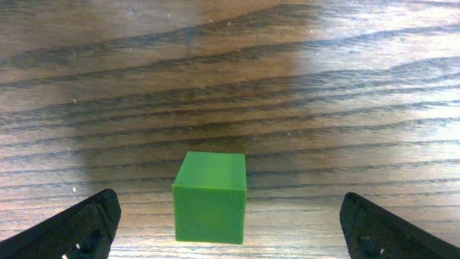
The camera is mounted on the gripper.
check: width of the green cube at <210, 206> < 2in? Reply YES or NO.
YES
